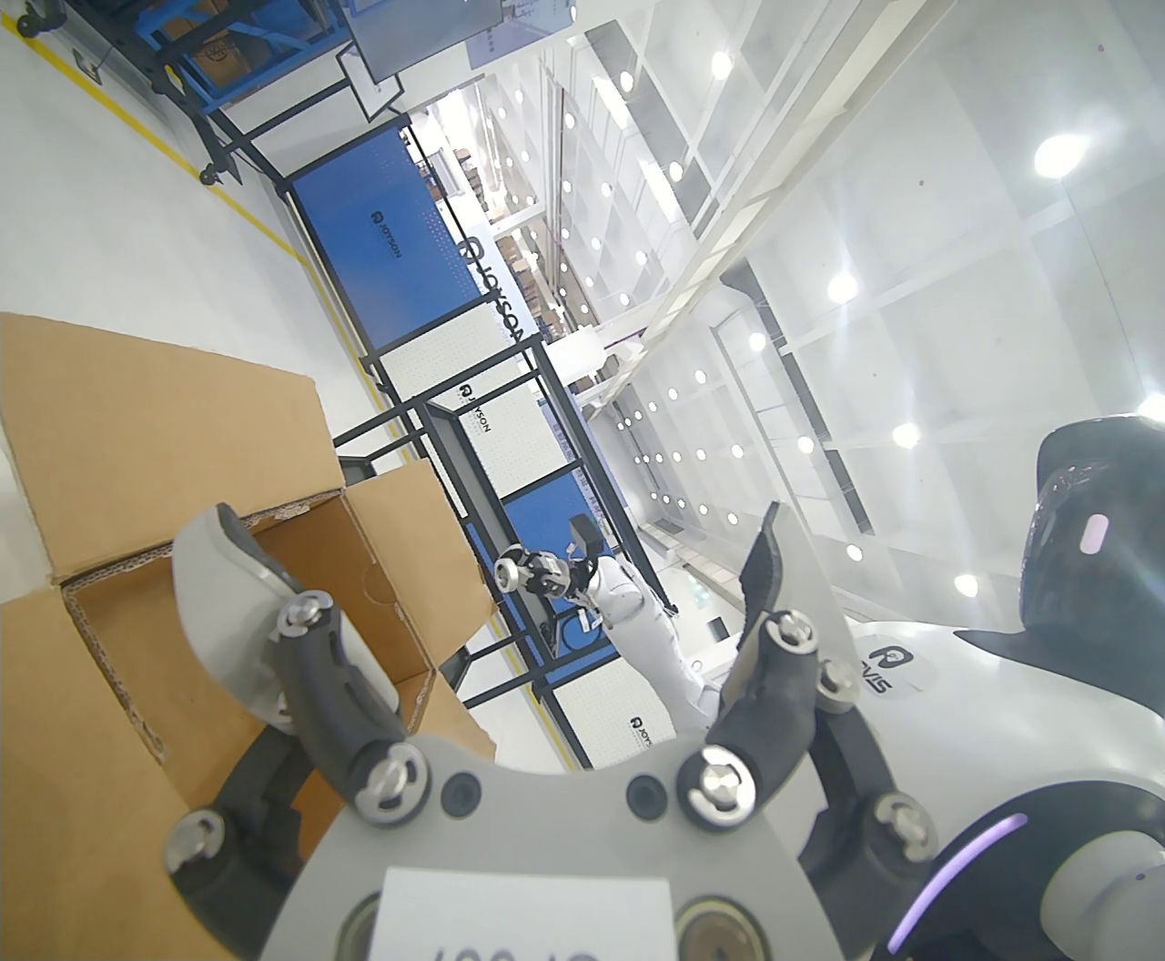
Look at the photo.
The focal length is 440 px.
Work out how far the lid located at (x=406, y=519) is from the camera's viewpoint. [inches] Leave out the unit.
20.3
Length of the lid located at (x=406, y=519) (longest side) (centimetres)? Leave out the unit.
22.5
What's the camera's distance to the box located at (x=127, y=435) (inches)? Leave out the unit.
8.5
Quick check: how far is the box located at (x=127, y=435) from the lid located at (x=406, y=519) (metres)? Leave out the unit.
0.308
